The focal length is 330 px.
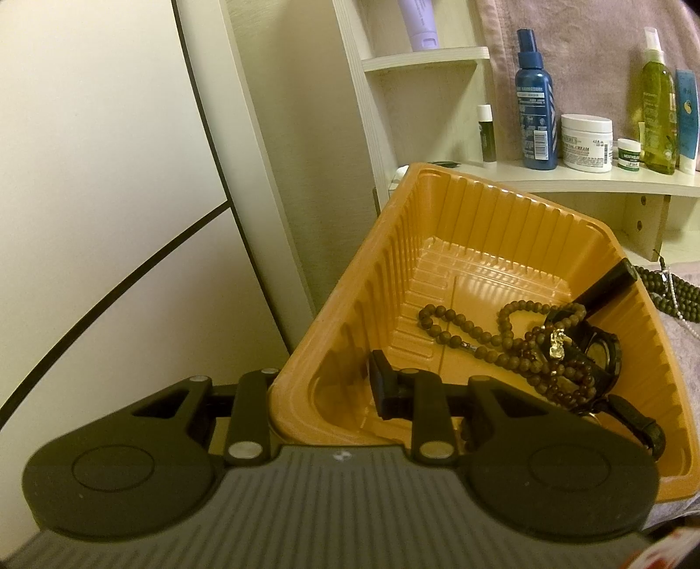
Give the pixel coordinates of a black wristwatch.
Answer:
(608, 350)

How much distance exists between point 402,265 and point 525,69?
0.831 feet

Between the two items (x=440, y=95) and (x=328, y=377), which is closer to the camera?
(x=328, y=377)

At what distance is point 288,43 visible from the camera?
0.33 m

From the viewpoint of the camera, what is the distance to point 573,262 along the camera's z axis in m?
0.26

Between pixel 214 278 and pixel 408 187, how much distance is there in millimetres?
268

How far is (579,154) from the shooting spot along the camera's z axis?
10.27 inches

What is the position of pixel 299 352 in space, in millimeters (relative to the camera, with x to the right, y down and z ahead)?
(-16, 28, 119)

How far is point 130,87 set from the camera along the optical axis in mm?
243

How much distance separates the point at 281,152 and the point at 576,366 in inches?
16.17

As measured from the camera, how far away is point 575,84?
25.2cm

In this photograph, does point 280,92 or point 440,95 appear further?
point 280,92

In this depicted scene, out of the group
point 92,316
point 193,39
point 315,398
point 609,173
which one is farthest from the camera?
point 193,39

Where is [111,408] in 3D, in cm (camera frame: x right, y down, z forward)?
(-21.4, 12.0, 23.1)

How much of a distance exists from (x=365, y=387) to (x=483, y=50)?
28.7 centimetres

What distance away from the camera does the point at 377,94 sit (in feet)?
0.99

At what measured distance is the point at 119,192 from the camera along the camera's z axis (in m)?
0.25

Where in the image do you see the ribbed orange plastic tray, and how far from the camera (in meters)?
[490, 219], 0.281 meters

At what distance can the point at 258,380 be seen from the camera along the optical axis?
9.8cm
